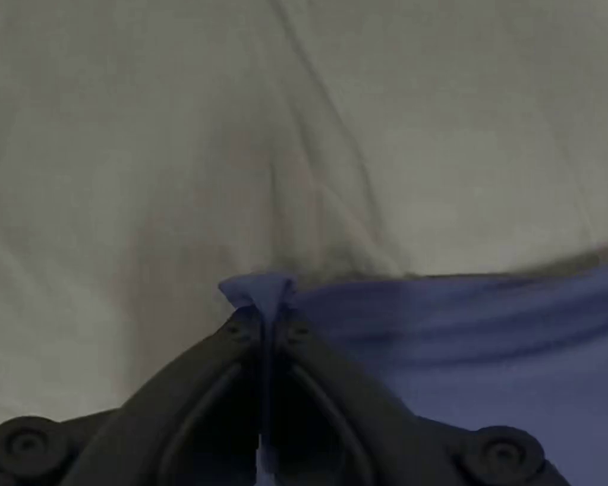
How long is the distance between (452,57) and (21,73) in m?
0.279

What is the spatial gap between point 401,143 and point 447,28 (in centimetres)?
9.3

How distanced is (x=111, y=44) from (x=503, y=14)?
275 millimetres

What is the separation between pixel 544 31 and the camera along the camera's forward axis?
0.183 meters

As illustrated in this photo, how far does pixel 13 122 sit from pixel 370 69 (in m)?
0.222

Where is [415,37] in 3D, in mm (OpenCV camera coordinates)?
(69, -116, 166)

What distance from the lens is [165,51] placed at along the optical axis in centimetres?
15.7

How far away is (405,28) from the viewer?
0.166 m

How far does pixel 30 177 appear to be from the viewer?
15.5 cm

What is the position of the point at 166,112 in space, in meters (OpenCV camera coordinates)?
(-0.073, -0.067, 0.158)

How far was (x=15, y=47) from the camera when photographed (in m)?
0.149

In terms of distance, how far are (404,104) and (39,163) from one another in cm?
21.2

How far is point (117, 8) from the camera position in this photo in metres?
0.159

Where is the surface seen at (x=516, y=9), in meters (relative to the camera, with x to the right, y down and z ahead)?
(0.176, -0.169, 0.187)

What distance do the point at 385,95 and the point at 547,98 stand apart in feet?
0.400

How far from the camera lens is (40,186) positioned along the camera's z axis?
0.511 ft

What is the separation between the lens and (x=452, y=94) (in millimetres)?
163

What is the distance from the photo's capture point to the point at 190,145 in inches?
6.35
